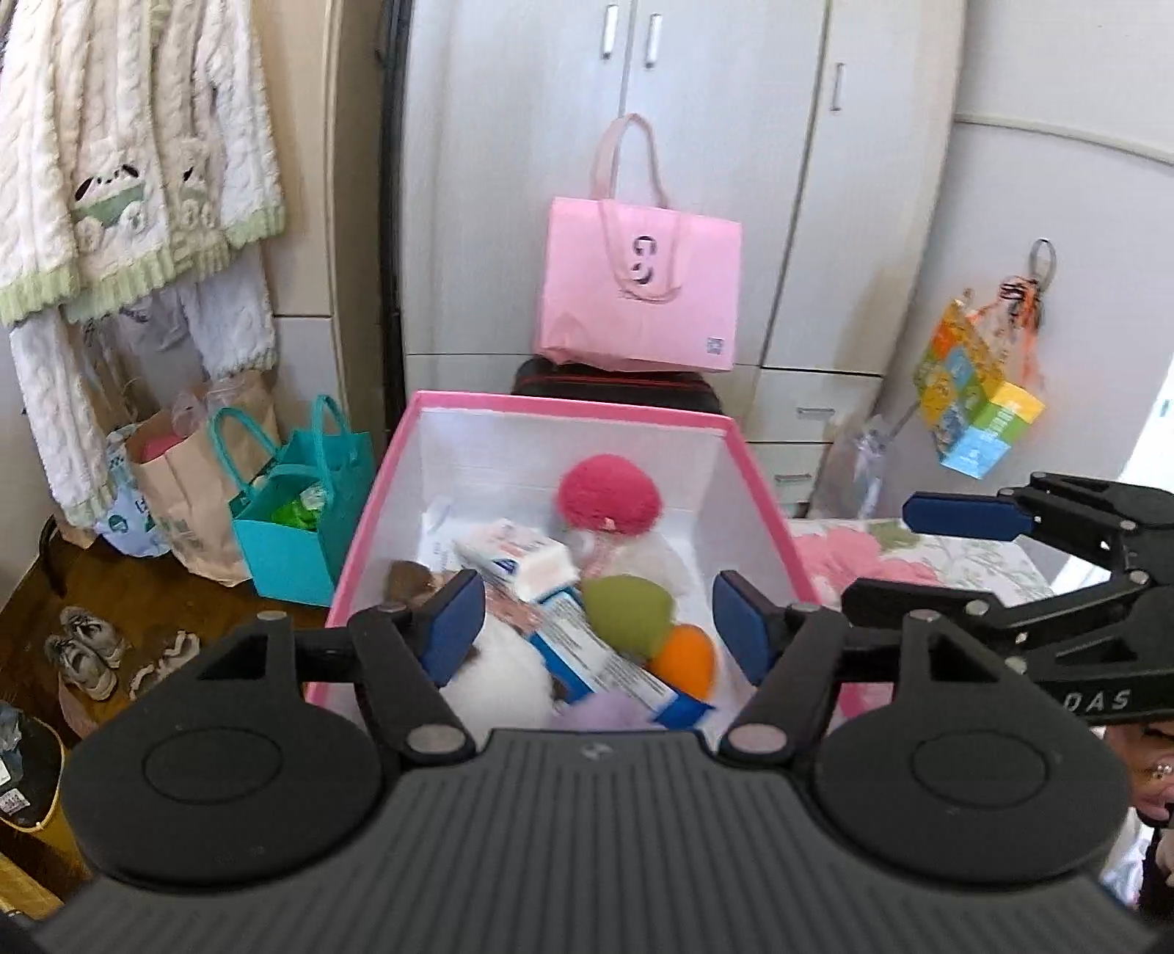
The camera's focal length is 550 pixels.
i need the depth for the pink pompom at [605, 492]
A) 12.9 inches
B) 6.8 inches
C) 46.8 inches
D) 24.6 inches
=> A
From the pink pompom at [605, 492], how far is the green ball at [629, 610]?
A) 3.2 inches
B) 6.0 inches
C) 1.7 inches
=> A
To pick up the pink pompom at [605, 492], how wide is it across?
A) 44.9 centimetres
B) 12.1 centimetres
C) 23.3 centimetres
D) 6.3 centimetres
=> D
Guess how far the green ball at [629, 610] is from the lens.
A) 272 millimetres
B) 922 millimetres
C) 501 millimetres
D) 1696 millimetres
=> A
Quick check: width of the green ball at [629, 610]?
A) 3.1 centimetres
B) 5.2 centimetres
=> B
